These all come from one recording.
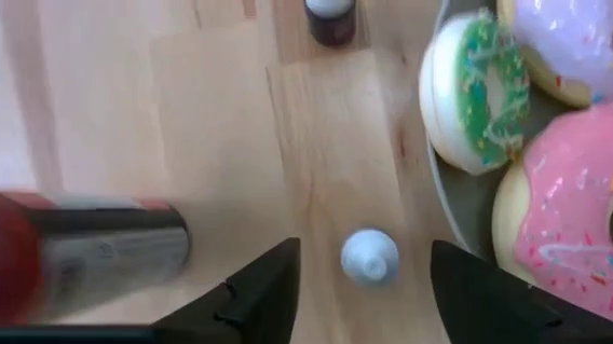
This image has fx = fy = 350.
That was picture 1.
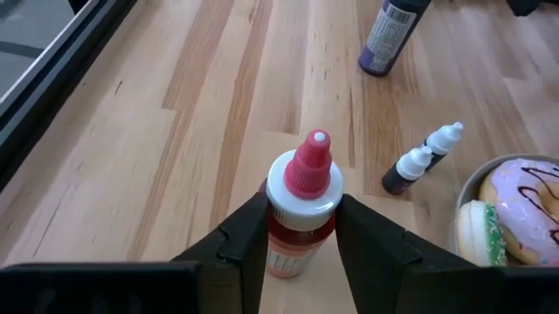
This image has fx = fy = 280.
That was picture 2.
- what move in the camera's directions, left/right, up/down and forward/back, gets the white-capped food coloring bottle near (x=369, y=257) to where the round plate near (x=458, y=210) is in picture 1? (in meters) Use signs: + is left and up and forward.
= [-0.030, 0.012, 0.019]
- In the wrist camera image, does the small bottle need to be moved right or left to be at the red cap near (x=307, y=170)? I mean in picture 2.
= left
